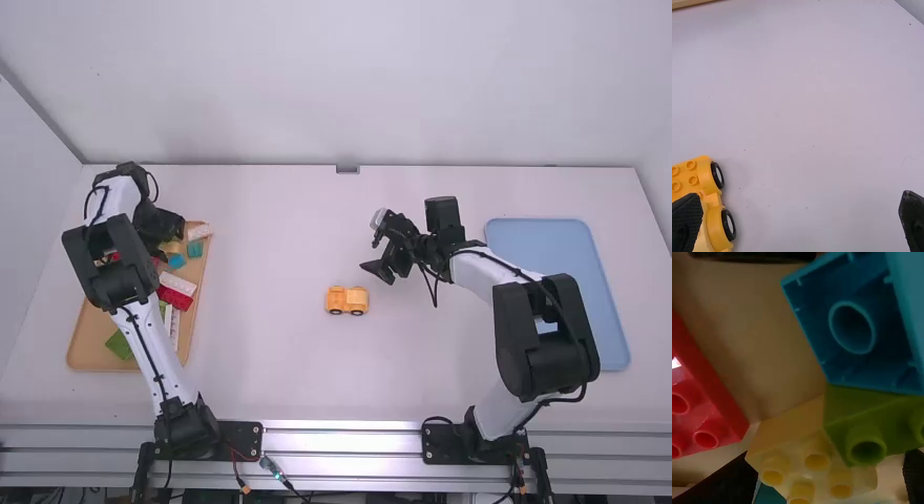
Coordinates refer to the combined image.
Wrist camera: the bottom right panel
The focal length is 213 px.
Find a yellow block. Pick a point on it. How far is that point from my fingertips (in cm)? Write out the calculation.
Where the fingertips would meet: at (830, 461), depth ≈ 9.5 cm
Yellow block: at (790, 434), depth ≈ 6.6 cm
Ahead = object depth − fingertip depth = 6.6 − 9.5 = -2.9 cm
Right of the fingertips ≈ -1.3 cm
Down from the fingertips ≈ -1.9 cm
Total distance = √(ahead² + right² + down²) = √((-2.9)² + (-1.3)² + (-1.9)²) = 3.7 cm
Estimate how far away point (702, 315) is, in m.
0.068
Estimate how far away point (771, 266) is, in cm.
6.1
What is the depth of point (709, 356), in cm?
7.4
